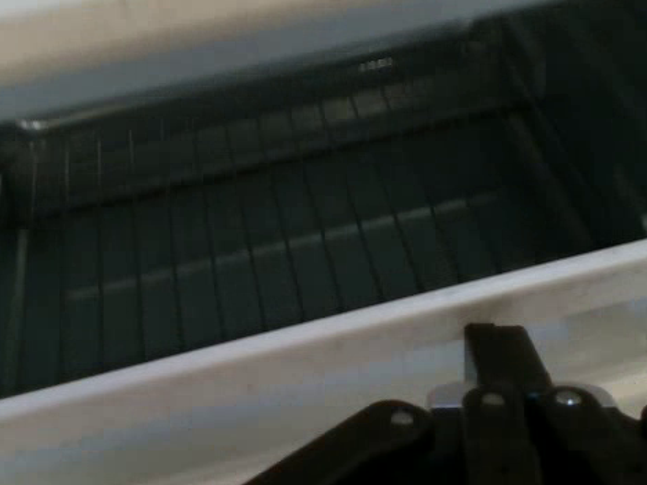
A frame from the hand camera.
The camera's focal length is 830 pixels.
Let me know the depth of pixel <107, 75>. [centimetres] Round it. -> Its depth is about 24 centimetres.
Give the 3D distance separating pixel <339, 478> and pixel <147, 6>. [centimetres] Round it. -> It comes to 15 centimetres.
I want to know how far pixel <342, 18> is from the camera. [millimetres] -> Around 237 millimetres.
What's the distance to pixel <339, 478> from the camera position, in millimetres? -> The depth is 121 millimetres.
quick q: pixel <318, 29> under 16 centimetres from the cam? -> nope
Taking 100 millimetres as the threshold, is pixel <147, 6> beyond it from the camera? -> yep
